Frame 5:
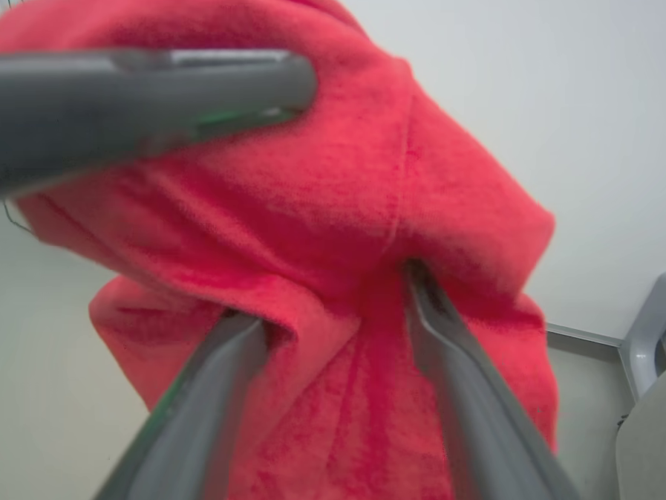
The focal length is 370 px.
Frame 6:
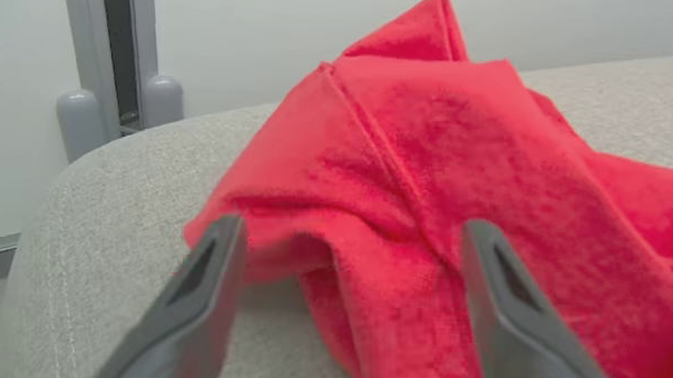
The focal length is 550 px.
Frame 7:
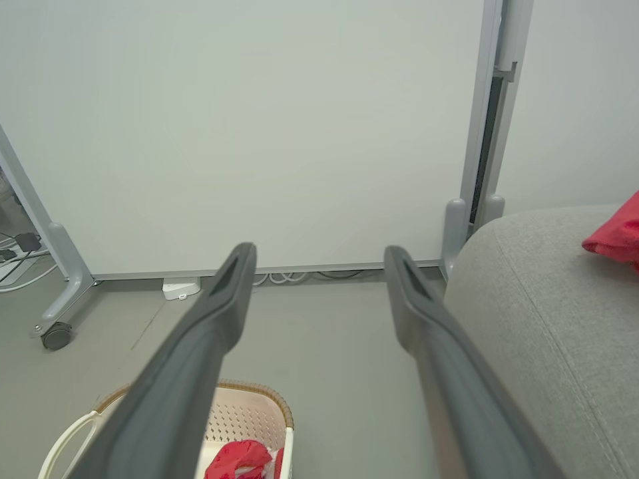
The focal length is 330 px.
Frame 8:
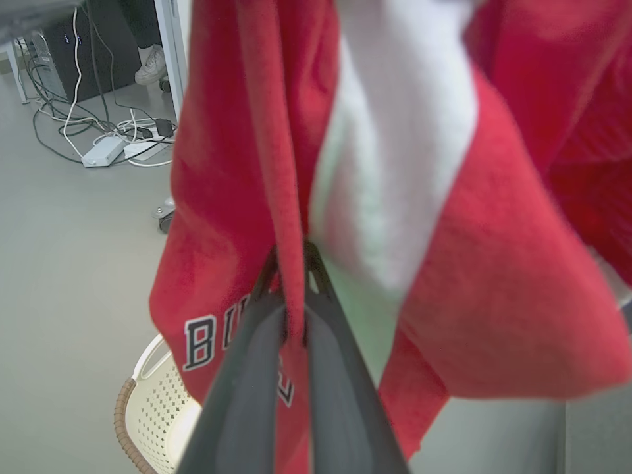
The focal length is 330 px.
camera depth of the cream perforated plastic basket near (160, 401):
44.0 cm
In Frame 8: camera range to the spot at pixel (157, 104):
149.3 cm
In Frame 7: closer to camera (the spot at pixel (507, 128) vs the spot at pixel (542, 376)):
The spot at pixel (542, 376)
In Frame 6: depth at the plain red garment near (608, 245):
13.4 cm
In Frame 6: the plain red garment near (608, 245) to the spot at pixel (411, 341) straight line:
5.6 cm
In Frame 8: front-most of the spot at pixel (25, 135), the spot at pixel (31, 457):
The spot at pixel (31, 457)
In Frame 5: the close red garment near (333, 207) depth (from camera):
8.0 cm
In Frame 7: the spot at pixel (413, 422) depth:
54.9 cm
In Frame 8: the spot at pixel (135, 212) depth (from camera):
87.9 cm
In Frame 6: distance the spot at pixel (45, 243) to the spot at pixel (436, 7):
20.9 cm
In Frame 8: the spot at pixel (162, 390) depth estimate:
43.8 cm
